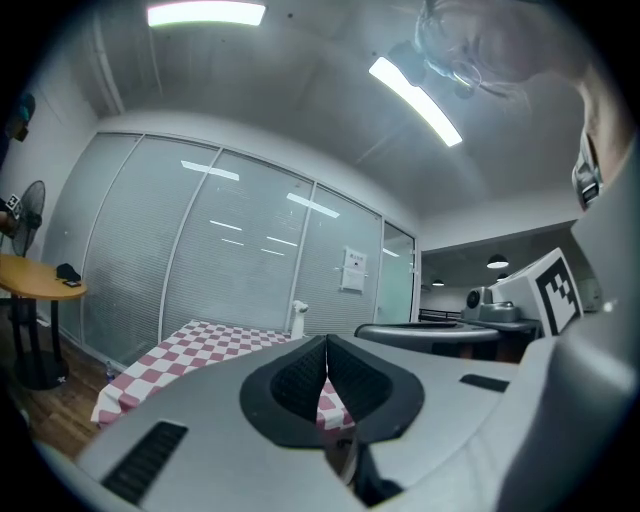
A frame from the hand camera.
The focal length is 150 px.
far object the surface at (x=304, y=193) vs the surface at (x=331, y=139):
The surface at (x=331, y=139).
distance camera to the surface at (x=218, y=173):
1.2 m.
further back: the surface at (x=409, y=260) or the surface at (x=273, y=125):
The surface at (x=409, y=260).
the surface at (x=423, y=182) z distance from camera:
2.3 m.
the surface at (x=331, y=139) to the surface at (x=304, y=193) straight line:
1.1 m.
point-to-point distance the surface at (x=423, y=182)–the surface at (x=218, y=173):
3.1 m.
